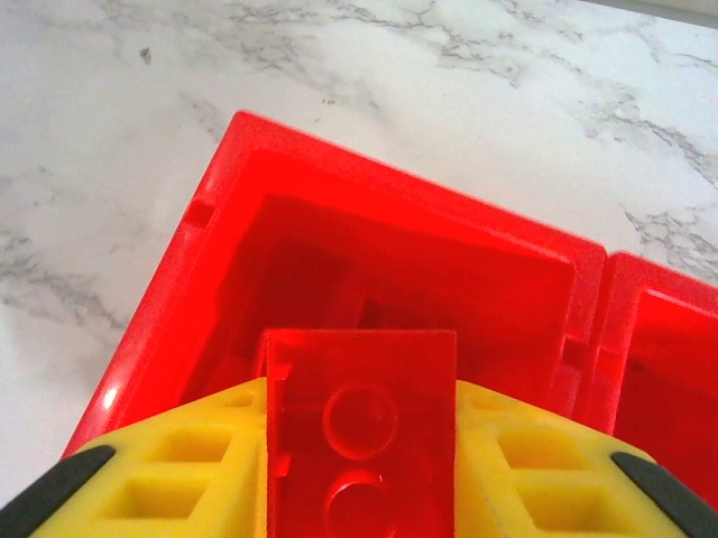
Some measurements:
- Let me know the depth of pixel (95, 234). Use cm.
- 19.7cm, roughly.
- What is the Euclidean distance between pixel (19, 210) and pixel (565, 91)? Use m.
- approx 0.278m
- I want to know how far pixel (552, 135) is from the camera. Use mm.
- I'd say 229mm.
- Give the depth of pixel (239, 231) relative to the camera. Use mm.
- It's about 146mm away.
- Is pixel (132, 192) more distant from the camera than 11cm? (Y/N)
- Y
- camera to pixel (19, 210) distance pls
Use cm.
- Close to 19.6cm.
